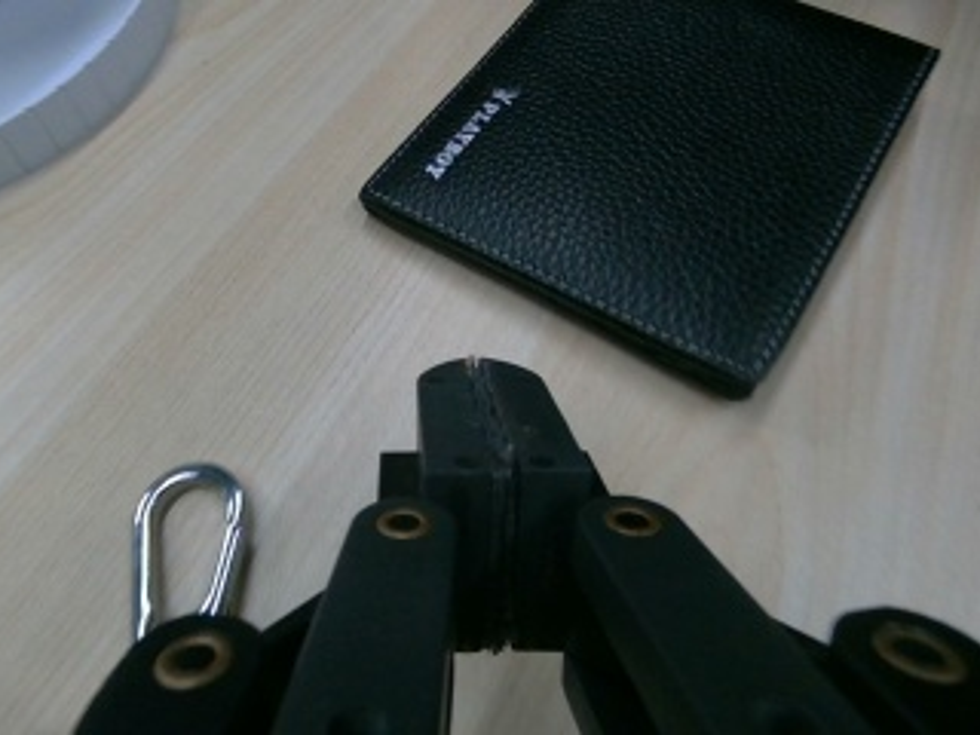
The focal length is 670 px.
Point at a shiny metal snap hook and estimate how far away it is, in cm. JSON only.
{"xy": [191, 479], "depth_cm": 13.8}
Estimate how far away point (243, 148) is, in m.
0.188
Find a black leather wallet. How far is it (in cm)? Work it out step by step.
Pixel: (641, 160)
Edge pixels: (493, 50), (842, 229)
Size in pixels = √((842 − 493)² + (229 − 50)²) = 392 px
True size ≈ 10.1 cm
Distance = focal length × true size ÷ size in pixels = 670 × 10.1 ÷ 392 = 17.3 cm
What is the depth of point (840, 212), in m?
0.155
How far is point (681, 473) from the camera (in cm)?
13.6
